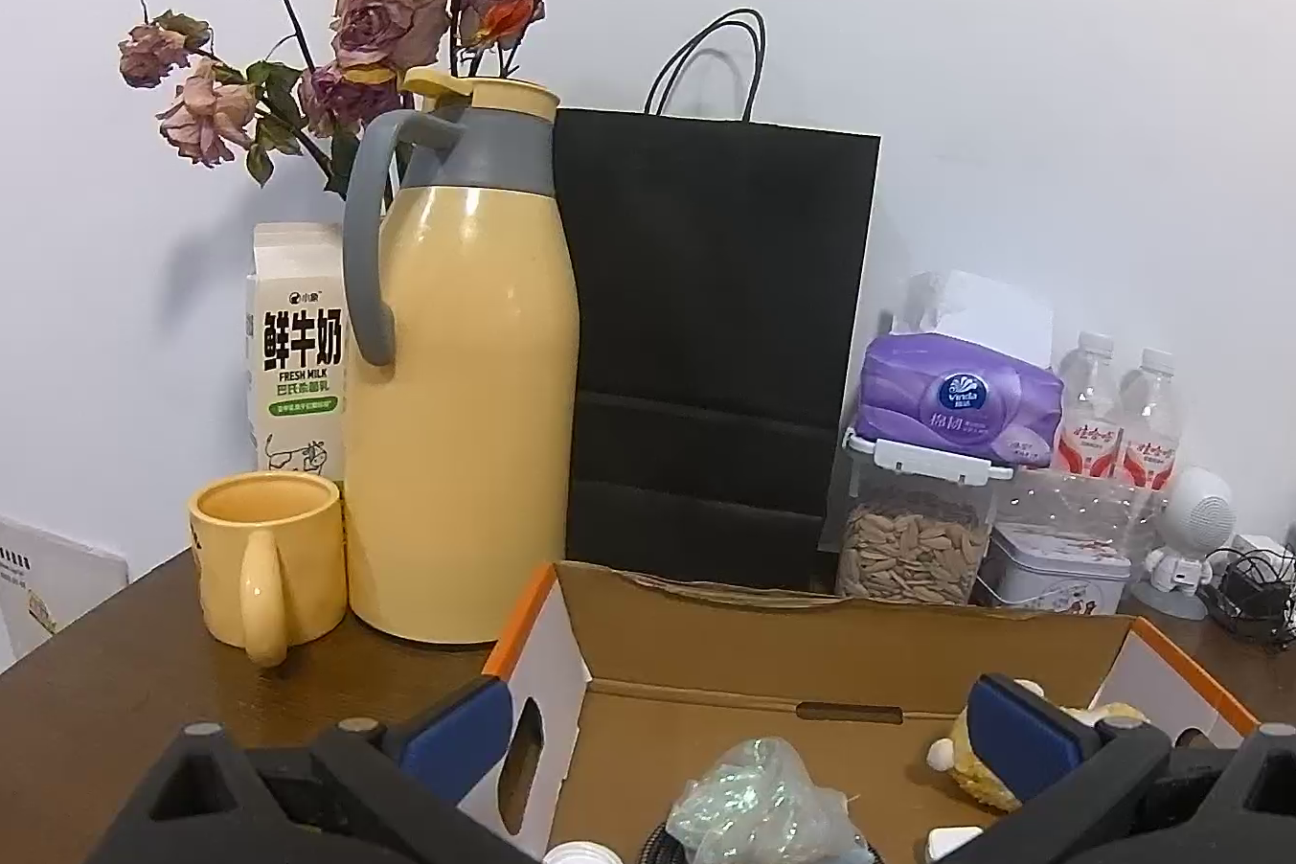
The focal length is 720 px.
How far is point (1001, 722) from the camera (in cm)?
12.1
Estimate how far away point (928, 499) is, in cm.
47.8
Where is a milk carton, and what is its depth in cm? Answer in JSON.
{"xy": [296, 306], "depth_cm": 40.3}
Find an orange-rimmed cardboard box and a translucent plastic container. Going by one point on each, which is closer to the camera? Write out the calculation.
Orange-rimmed cardboard box: pixel (631, 678), depth ~ 36.2 cm
Translucent plastic container: pixel (924, 506), depth ~ 48.0 cm
Comparison: 36.2 < 48.0
Closer to the camera: orange-rimmed cardboard box
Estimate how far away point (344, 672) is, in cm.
33.3
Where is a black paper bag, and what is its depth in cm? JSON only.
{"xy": [716, 238], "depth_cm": 45.6}
